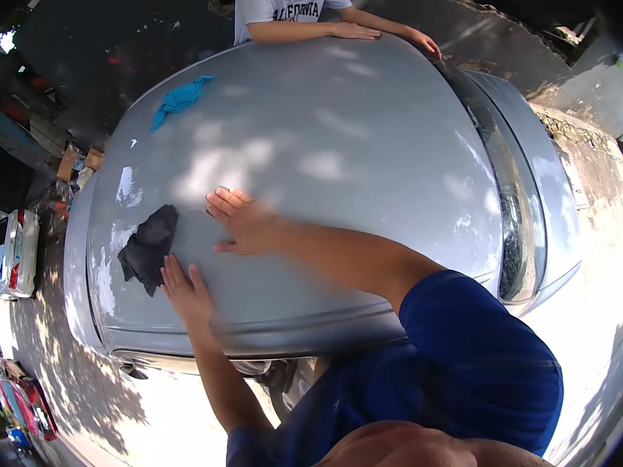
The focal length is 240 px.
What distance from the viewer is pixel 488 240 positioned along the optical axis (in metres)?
0.450

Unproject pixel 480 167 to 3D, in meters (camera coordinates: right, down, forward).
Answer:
(0.412, -0.162, 0.463)

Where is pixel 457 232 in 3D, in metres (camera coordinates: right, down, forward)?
(0.317, -0.004, 0.451)

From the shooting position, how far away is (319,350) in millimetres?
470

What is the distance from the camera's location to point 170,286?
18.07 inches

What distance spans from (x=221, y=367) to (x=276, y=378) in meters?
0.656

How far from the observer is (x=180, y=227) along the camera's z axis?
0.504 m

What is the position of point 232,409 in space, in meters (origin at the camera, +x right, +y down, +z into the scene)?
(-0.146, 0.332, 0.345)

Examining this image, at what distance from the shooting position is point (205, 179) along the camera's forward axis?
513 mm

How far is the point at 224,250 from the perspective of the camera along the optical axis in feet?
1.472

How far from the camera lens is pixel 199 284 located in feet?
1.462

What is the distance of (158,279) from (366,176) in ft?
1.731

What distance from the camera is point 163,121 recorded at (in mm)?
591

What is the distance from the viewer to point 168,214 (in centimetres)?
51.0
